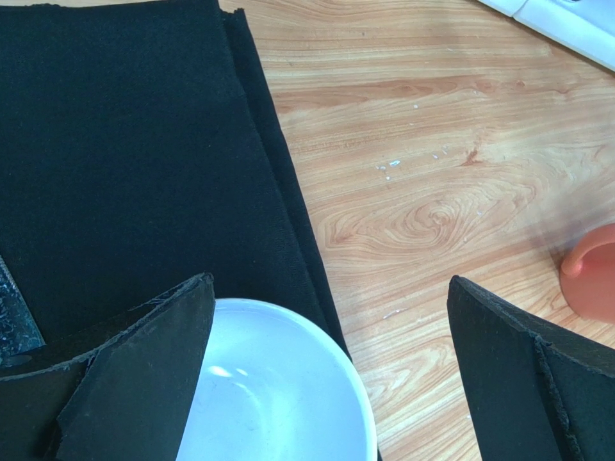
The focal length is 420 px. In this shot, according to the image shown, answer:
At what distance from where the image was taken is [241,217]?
220 mm

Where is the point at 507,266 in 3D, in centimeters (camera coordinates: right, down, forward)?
(15.1, 2.7, 30.3)

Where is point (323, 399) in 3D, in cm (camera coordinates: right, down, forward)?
(0.7, 7.3, 17.8)

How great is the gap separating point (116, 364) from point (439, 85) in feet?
1.01

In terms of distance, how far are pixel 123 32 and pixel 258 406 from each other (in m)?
0.20

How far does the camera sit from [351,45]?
294 millimetres

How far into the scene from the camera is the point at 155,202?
20.9 cm

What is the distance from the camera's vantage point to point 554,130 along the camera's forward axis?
1.203ft

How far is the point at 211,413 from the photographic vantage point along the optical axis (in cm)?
18.6

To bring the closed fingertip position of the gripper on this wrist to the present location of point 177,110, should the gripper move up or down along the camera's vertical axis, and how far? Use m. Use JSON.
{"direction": "up", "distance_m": 0.082}

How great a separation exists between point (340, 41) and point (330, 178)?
0.342 feet

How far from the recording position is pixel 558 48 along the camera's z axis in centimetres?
40.2

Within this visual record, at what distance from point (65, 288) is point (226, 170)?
0.09 meters

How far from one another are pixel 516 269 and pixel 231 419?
23.3 cm

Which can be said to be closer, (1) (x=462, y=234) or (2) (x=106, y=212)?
(2) (x=106, y=212)

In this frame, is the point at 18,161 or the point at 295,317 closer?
the point at 295,317

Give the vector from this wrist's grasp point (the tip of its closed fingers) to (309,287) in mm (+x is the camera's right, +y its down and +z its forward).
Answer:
(-7, 10, 72)

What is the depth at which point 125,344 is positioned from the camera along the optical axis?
0.09 m

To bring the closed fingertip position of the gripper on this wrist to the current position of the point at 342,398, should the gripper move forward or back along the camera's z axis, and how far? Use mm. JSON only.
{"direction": "forward", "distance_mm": 24}

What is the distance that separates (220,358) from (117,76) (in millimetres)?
147

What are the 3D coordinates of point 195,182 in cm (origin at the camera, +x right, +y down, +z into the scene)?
(-5.7, -2.4, 21.7)

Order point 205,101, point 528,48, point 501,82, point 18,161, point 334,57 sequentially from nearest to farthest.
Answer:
point 18,161 < point 205,101 < point 334,57 < point 501,82 < point 528,48

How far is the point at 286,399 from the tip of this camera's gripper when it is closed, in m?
0.07

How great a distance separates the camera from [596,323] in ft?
1.07

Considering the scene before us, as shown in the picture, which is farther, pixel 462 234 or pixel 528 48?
pixel 528 48

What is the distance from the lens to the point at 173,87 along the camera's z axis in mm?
220

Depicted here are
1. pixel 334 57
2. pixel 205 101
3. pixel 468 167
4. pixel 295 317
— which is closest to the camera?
pixel 295 317
